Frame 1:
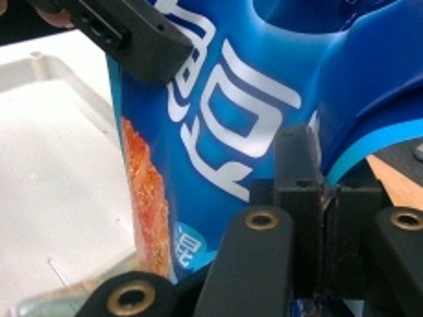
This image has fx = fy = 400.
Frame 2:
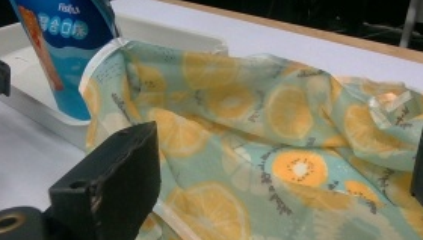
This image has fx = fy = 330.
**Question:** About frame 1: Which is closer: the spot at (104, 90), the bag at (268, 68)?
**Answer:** That's the bag at (268, 68).

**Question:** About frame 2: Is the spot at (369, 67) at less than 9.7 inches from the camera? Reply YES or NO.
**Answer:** NO

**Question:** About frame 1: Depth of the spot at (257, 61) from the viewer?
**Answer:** 4.2 inches, roughly.

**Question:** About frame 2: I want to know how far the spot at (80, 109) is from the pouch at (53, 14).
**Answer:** It's about 3.6 inches.

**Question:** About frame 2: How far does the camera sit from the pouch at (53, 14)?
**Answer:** It's 11.6 inches away.

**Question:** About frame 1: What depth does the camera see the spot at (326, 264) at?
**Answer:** It's 3.1 inches away.

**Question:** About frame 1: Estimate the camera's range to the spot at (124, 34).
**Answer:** I'd estimate 5.2 inches.

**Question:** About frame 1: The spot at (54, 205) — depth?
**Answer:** Roughly 15.9 inches from the viewpoint.

